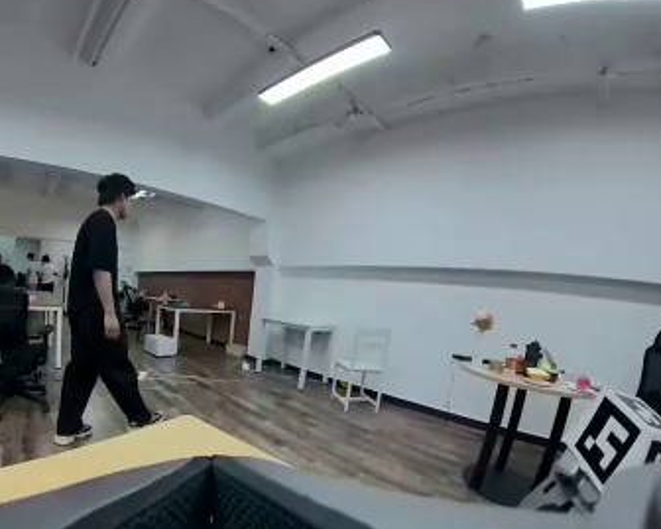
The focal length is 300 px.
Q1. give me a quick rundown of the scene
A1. It's an indoor office or workshop space with white walls, a wood-look floor and ceiling strip lights. Someone in dark clothes and a cap is walking on the left, with desks and more people further back. On the right there's a round table with assorted items on it, and a black-and-white marker cube in the near corner.

Q2. Measured from the camera, is the person @ (99,315) farther than the surface at (296,170)? Return JSON.
A2. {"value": false}

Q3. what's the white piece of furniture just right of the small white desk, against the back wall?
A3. A white chair

Q4. What's the distance to the surface at (353,413) from the camera position, in cm? Return JSON.
A4. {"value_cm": 275}

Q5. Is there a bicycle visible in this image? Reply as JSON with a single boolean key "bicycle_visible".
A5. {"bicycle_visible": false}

Q6. For the surface at (181,345) and the surface at (181,199), whose distance to the camera is larger? Return JSON.
A6. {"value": "surface at (181,345)"}

Q7. Estimate the camera's range to the surface at (280,246). Give it in cm. Return JSON.
A7. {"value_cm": 441}

